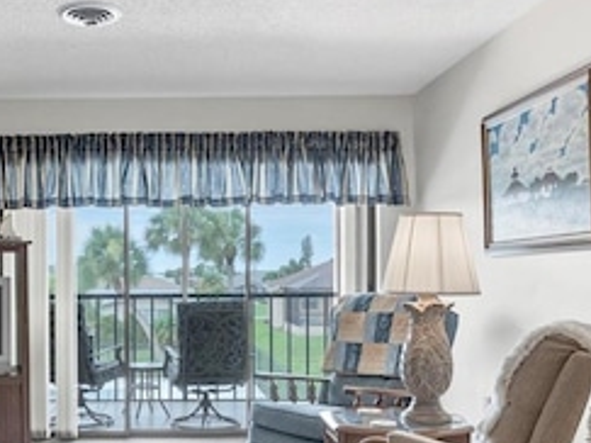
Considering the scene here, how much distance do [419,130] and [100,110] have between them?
2.14m

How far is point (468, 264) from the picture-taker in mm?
3683

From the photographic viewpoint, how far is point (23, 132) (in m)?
5.11

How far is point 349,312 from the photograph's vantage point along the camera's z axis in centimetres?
455

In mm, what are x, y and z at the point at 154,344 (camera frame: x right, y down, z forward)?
(-1042, 901, 5582)

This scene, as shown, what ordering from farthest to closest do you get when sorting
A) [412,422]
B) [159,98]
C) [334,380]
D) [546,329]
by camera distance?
[159,98], [334,380], [412,422], [546,329]

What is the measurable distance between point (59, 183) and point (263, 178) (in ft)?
4.49

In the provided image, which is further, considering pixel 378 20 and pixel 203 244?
pixel 203 244

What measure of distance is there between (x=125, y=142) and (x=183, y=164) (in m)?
0.42

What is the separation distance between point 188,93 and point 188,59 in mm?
825

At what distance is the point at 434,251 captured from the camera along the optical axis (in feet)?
11.9

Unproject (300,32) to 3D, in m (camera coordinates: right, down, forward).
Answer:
(0.00, -0.93, 4.06)

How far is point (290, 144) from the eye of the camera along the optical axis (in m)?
5.36

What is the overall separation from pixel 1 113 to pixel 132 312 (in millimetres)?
1658

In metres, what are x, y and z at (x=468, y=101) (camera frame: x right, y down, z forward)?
(0.93, -0.66, 4.69)

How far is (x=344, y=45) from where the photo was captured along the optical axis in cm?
432

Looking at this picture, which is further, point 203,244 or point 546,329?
point 203,244

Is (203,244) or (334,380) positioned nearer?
(334,380)

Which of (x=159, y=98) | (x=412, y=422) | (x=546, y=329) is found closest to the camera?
(x=546, y=329)

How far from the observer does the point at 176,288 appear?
18.0 feet

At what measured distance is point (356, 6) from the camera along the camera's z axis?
12.2 feet

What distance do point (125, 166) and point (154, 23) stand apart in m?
1.57

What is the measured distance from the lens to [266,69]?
15.5 ft
